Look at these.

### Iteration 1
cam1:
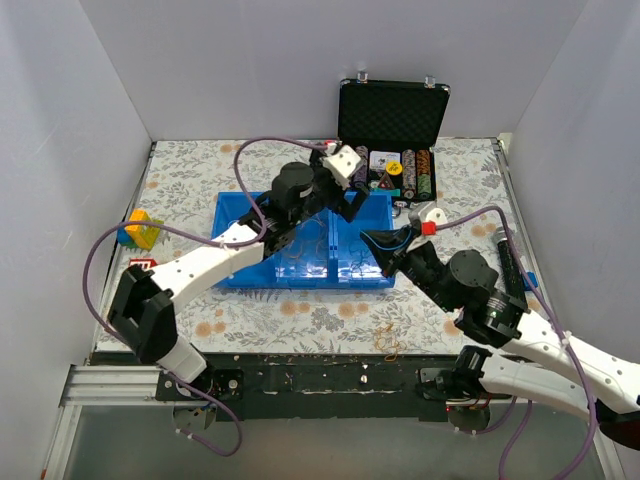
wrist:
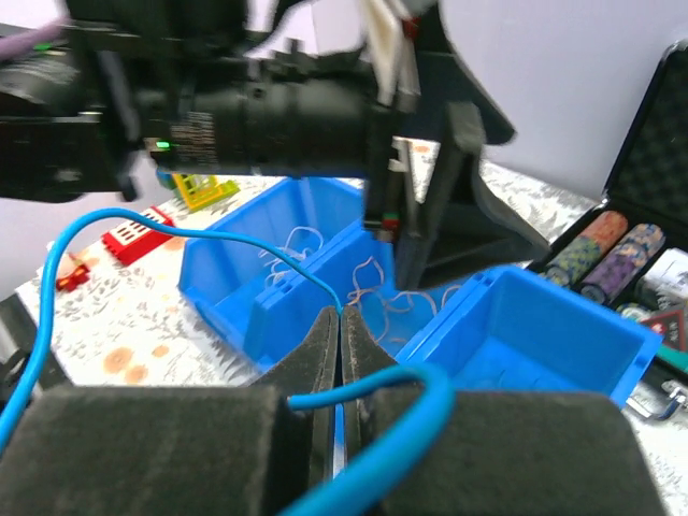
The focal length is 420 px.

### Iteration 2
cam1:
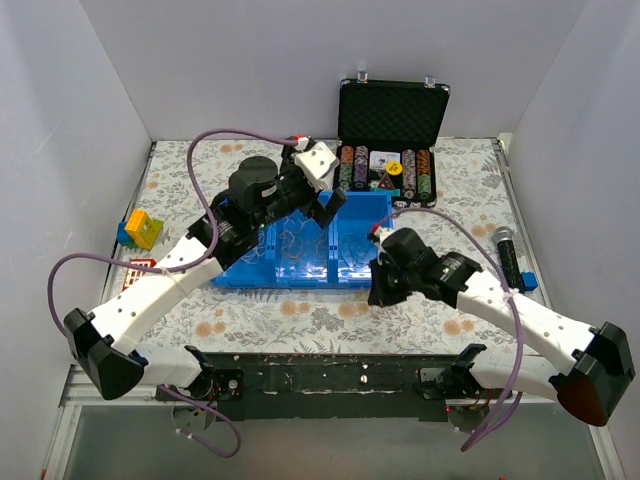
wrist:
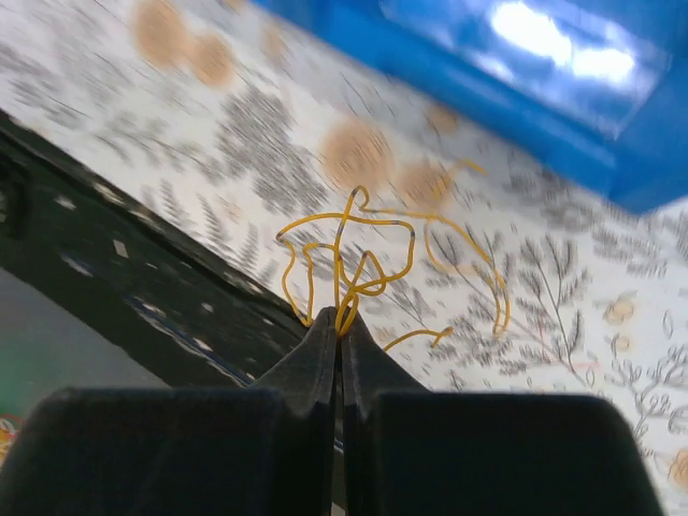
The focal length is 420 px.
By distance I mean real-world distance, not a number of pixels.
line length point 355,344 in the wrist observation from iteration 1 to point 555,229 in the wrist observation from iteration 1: 60.0cm
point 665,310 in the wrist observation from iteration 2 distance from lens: 20.9cm
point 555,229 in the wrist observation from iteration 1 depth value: 61.5cm
